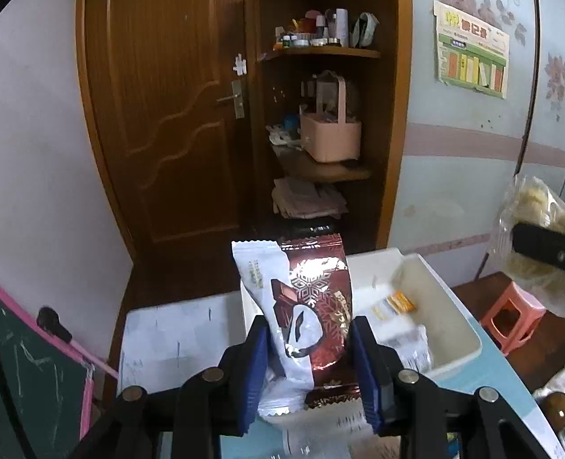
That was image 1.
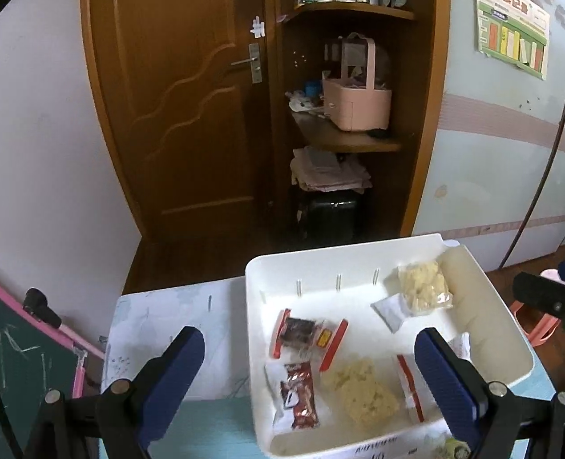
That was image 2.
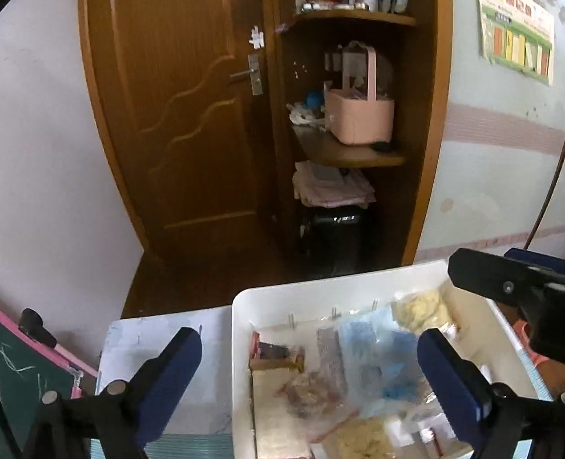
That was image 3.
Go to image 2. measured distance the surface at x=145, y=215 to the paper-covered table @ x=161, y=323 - 126.6cm
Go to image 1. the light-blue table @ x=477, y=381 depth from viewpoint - 30.4cm
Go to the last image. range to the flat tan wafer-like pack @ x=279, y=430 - 22.5cm
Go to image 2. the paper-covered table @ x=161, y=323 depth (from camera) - 37.9cm
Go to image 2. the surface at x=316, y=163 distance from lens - 113.1cm
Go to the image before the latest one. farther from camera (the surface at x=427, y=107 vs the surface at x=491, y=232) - The surface at x=491, y=232
